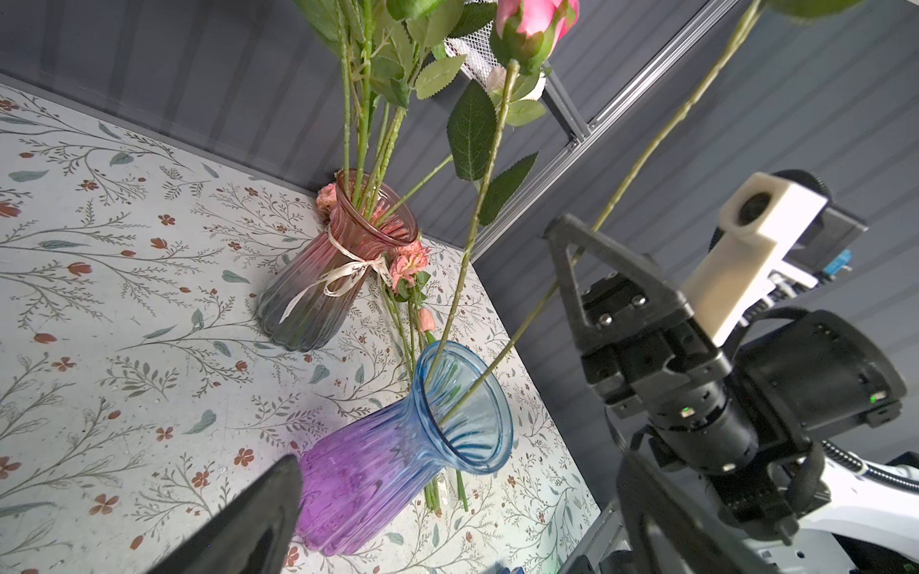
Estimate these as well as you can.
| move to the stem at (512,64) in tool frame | 1.4 inches right; 4.5 inches up; 6.8 inches forward |
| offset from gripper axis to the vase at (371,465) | 2.7 inches left; 5.9 inches down |
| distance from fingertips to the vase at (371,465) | 7.8 inches |
